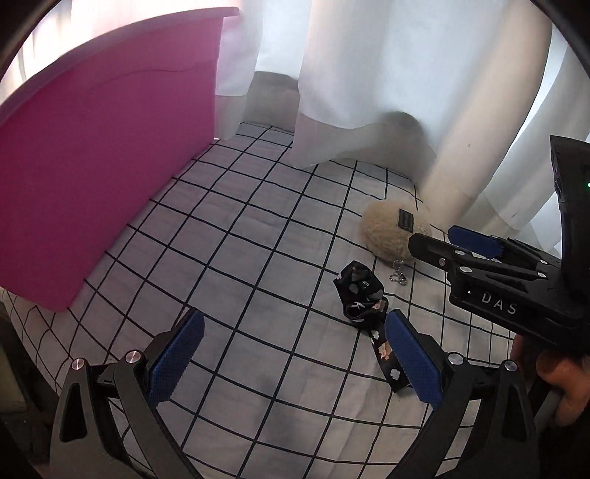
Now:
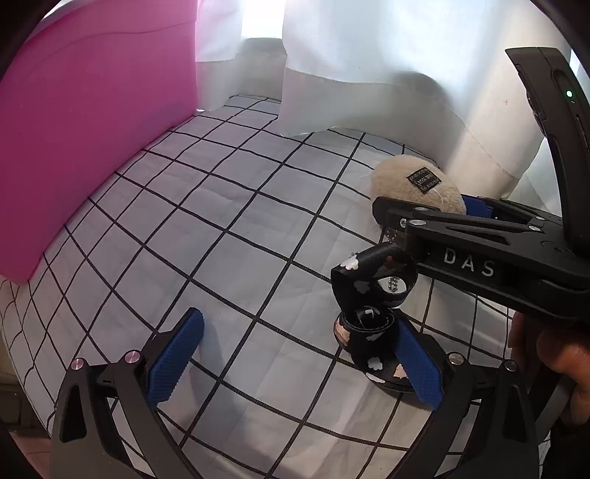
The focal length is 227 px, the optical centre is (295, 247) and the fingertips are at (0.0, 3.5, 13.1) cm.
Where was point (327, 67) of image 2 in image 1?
[336, 118]
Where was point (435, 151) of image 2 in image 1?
[411, 172]
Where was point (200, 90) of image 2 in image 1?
[217, 121]
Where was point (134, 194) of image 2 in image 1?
[180, 221]
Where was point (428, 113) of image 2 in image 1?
[407, 143]
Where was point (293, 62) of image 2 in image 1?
[307, 109]
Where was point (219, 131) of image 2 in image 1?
[241, 162]
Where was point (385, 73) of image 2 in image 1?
[377, 114]
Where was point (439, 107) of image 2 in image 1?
[416, 139]
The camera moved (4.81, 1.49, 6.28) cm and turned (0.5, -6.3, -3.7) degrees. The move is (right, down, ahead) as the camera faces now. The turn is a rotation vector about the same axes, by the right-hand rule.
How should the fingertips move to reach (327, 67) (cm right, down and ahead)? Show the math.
Match in image 1: (336, 118)
Lens distortion: too large to triangulate
Depth: about 13.9 cm
Right of the camera: about 2.5 cm
Down from the camera: about -14.5 cm
Offset = (right, down, depth) - fingertips = (2.5, -14.5, 13.9) - (0.0, 3.5, 13.1) = (2.5, -18.0, 0.8) cm
If I closed now, would that point be between the fingertips? no
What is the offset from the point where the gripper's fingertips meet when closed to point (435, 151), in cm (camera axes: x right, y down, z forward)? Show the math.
Match in image 1: (411, 172)
Lens distortion: too large to triangulate
Depth: about 20.6 cm
Right of the camera: about 15.9 cm
Down from the camera: about -10.9 cm
Offset = (right, down, depth) - fingertips = (15.9, -10.9, 20.6) - (0.0, 3.5, 13.1) = (15.9, -14.4, 7.5) cm
If I closed now, would that point be between the fingertips? no
